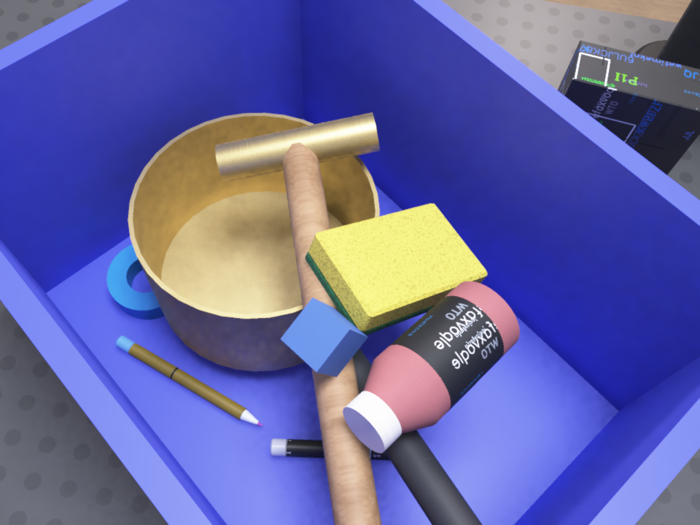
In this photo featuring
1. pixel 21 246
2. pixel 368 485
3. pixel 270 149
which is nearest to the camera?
pixel 368 485

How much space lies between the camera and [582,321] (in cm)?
49.6

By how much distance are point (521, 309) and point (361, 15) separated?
10.12 inches

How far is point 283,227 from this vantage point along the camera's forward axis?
1.878 feet

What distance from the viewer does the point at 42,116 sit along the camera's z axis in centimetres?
42.9

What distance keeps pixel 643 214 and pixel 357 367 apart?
0.600 feet

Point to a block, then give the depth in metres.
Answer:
[324,338], 0.367 metres

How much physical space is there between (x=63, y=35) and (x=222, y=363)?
0.244 metres

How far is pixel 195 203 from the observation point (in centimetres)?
56.4

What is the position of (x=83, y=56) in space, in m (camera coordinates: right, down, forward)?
(-0.162, -0.125, 0.419)

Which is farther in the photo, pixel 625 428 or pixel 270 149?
pixel 270 149

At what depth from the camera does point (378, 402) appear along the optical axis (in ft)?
1.148

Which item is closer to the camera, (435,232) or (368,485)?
(368,485)

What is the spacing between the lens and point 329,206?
0.576 meters

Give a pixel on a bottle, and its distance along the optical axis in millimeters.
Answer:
[432,365], 355 millimeters

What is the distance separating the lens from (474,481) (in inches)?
19.88

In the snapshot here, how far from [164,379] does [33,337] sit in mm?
223

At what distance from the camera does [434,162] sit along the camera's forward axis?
0.518 metres

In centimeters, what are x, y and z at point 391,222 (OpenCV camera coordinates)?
(2.6, -2.5, 43.4)
